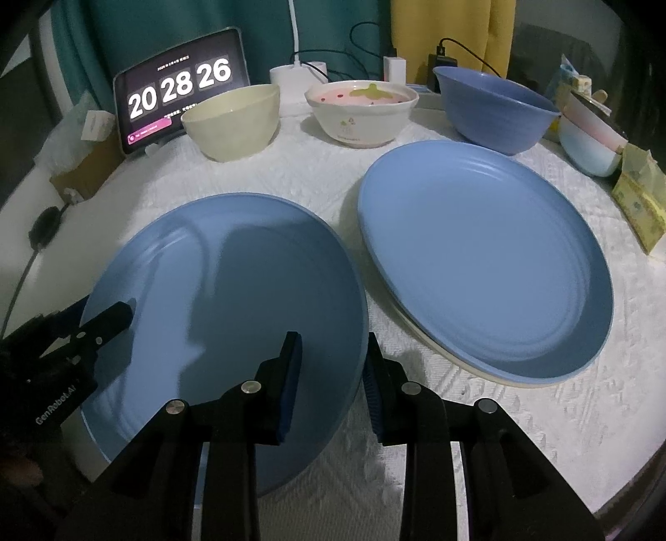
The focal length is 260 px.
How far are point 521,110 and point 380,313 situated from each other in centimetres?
23.3

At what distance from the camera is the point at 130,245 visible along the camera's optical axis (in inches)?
6.10

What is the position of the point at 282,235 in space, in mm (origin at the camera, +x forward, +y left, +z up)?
(165, 31, 23)

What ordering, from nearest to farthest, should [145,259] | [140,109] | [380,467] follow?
[380,467] → [145,259] → [140,109]

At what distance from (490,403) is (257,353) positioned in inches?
4.35

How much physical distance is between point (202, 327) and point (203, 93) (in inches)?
15.25

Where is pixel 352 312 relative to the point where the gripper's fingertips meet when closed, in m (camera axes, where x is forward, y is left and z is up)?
(-0.010, -0.009, 0.017)

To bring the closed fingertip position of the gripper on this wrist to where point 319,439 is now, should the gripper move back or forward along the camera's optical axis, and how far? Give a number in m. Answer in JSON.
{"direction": "back", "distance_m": 0.040}

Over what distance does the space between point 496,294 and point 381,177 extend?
0.11m

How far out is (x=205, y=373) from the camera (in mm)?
120

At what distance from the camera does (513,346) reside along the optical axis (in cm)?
10.8

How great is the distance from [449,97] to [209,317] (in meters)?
0.30

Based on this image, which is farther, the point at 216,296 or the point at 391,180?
the point at 391,180

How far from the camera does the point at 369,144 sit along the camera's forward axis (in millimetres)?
236

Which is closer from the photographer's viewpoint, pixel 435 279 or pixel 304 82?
pixel 435 279

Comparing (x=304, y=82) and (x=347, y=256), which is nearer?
(x=347, y=256)

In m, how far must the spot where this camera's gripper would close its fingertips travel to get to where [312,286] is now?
0.03

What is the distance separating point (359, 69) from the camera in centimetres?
35.2

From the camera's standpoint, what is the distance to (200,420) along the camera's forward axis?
6.2cm

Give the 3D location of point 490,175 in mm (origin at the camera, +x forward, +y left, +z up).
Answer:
(184, -143, 85)

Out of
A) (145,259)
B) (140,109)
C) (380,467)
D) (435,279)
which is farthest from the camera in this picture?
(140,109)

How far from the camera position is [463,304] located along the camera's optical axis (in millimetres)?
129

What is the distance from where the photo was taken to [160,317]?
0.14 metres

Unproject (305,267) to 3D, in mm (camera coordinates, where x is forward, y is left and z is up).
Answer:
(152, 15, 2)

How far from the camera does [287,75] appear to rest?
30.5 centimetres

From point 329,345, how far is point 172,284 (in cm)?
11.9

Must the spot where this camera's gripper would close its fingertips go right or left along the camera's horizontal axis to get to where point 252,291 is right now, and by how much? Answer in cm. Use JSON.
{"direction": "left", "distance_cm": 4.8}
